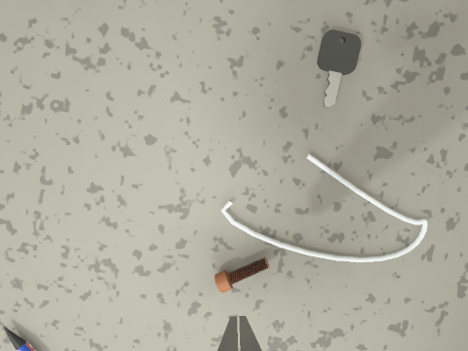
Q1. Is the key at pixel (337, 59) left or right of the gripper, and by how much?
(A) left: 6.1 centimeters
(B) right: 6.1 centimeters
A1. (B) right: 6.1 centimeters

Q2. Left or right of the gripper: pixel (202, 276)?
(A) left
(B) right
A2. (A) left

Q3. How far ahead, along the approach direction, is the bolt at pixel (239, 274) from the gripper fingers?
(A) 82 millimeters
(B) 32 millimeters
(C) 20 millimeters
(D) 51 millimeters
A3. (D) 51 millimeters

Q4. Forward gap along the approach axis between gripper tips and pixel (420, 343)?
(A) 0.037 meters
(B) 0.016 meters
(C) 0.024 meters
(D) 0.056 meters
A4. (D) 0.056 meters

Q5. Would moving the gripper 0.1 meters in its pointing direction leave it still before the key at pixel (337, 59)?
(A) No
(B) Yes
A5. (A) No

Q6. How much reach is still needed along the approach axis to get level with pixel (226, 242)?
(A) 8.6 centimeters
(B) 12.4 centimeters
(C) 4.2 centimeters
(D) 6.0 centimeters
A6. (D) 6.0 centimeters

